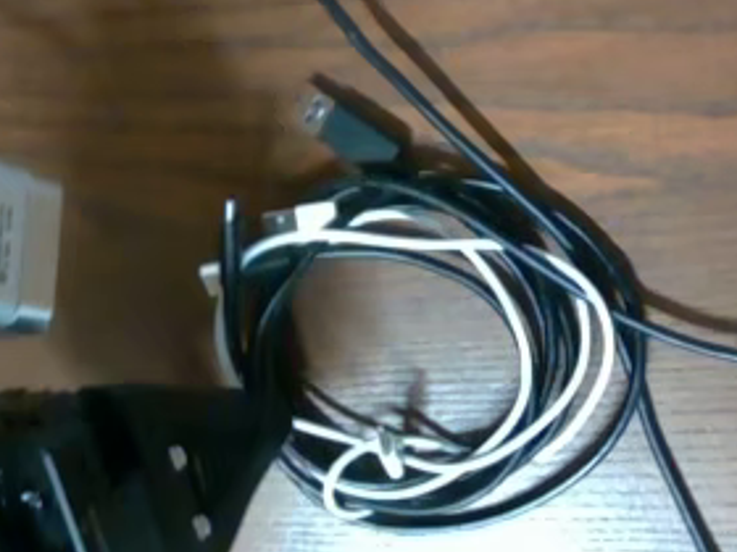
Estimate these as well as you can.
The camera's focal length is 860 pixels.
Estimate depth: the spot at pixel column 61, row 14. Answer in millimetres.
326mm.
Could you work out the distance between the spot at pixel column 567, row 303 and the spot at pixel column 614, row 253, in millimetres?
23mm.
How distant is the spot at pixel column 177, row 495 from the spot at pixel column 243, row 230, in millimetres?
109mm.
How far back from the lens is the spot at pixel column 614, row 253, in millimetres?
276mm.
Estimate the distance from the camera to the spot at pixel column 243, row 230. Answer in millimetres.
307mm.
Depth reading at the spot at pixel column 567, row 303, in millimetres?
281mm.
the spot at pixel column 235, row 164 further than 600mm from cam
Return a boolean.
False
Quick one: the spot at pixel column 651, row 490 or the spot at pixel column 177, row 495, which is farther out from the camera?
The spot at pixel column 651, row 490.
